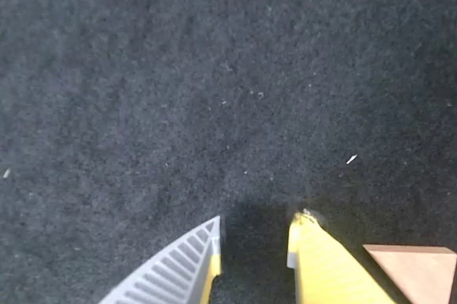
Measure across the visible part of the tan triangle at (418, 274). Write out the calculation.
Actual span ≈ 2.4 cm
Edge pixels: (401, 290), (449, 249)
Apparent span = sqrt((449 - 401)^2 + (290 - 249)^2) = 63 px
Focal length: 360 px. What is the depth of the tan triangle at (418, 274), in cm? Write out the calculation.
Depth = focal length * actual span / apparent span = 360 * 2.4 / 63 = 13.7 cm
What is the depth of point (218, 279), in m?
0.14
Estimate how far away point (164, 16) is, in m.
0.12
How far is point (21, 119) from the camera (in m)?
0.12
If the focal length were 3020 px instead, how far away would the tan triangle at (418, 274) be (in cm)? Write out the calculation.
Depth = focal length * actual span / apparent span = 3020 * 2.4 / 63 = 115.0 cm
